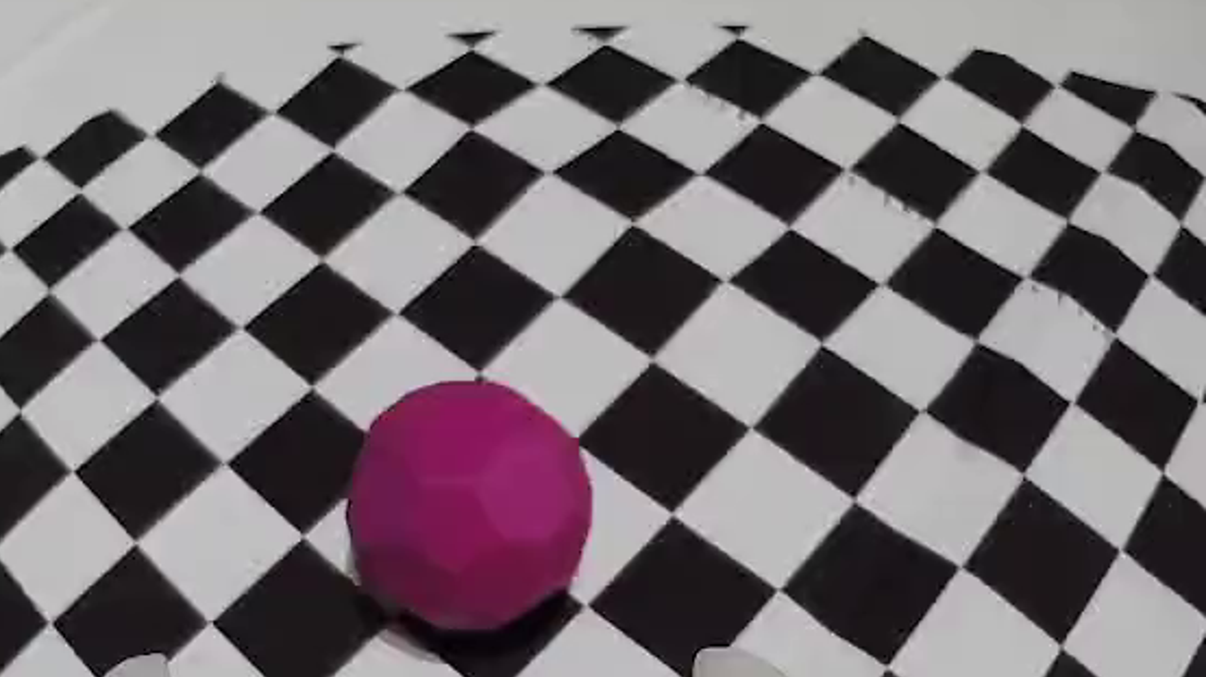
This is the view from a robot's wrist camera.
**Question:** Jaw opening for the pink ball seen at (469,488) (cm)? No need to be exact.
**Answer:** 3

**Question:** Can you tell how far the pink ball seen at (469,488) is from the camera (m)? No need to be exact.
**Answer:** 0.15

